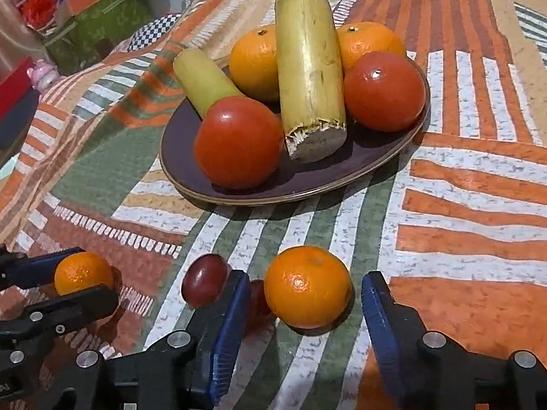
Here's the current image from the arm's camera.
**I'm trying to figure out if the small orange seen at 308,285 or the red tomato seen at 384,90 is closer to the camera. Which?**
small orange

**Could you tell me the width of the small orange seen at 308,285 in centimetres?**
3.2

**How far away from the viewer does the dark purple plate sit in centimetres?**
17.5

